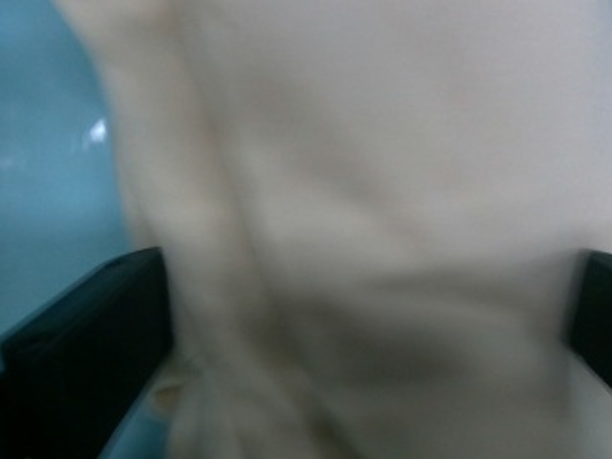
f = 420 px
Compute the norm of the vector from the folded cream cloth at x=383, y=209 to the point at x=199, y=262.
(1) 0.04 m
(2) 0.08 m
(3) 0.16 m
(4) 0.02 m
(1)
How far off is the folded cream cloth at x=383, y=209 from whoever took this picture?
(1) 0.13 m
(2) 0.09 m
(2)
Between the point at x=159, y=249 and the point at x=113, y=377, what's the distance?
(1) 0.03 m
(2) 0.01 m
(1)
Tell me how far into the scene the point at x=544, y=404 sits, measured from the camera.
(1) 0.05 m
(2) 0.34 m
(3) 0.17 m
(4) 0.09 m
(4)
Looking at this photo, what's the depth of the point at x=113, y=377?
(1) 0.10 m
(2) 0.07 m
(2)
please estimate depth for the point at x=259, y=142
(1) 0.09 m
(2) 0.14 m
(1)
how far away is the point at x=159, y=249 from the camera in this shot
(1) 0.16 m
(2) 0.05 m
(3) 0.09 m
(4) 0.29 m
(3)
